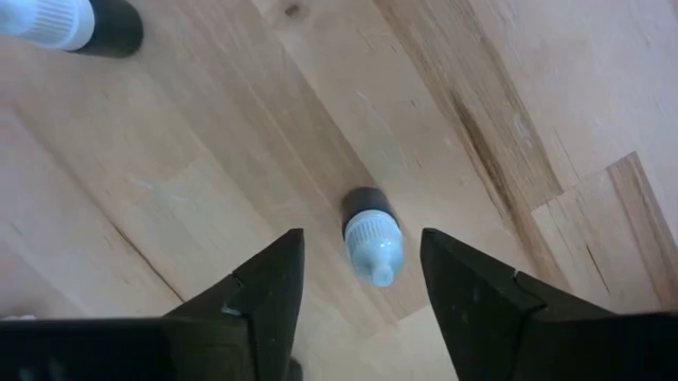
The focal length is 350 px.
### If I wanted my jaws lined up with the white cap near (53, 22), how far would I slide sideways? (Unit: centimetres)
Something like 7.8 centimetres to the left.

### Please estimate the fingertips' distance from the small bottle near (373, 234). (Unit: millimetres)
My estimate: 16 millimetres.

